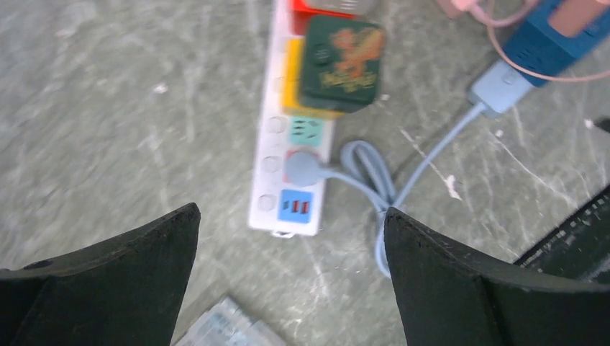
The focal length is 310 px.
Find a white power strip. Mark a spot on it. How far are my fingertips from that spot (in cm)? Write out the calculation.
Where the fingertips would meet: at (291, 211), depth ≈ 14.9 cm
White power strip: at (285, 205), depth ≈ 33.6 cm
Forward = object depth − fingertip depth = 33.6 − 14.9 = 18.7 cm
Right of the fingertips ≈ -1.4 cm
Down from the fingertips ≈ 1.5 cm
Total distance = √(forward² + right² + down²) = √(18.7² + (-1.4)² + 1.5²) = 18.8 cm
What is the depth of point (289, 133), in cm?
33.1
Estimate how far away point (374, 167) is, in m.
0.361
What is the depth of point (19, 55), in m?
0.352
